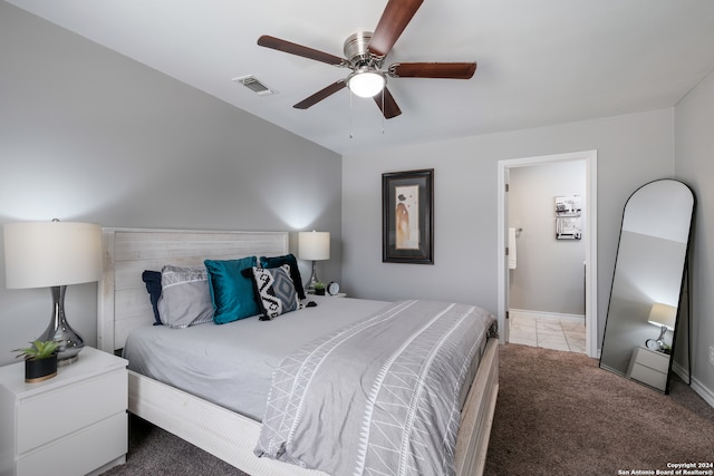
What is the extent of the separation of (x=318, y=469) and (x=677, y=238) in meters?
3.33

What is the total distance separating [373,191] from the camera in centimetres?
444

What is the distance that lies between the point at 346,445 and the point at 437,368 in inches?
18.7

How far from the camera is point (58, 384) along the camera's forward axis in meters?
1.47

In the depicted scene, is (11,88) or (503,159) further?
(503,159)

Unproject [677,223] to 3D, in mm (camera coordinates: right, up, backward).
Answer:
(2715, 123, -2730)

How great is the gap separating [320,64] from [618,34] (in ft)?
6.06

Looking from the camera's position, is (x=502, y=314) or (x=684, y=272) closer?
(x=684, y=272)

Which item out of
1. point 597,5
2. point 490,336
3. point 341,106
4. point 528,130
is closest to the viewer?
point 597,5

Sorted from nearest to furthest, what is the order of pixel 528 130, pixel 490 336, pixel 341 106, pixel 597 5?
pixel 597 5 → pixel 490 336 → pixel 341 106 → pixel 528 130

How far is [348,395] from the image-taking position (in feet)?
4.12

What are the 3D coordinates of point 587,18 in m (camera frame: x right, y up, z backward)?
(1.29, 1.23, -1.80)

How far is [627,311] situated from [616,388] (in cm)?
72

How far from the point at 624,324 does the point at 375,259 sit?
2686 millimetres

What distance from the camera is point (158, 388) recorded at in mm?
1786

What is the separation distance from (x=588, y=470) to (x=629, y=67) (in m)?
2.63

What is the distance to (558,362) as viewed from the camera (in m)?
3.19

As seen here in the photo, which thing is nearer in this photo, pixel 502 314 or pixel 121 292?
pixel 121 292

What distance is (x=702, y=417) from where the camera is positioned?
7.25 ft

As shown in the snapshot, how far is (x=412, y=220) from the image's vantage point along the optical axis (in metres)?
4.16

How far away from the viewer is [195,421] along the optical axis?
1645 millimetres

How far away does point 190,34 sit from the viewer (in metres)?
1.97

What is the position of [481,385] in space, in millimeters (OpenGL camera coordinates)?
(696, -824, -1805)
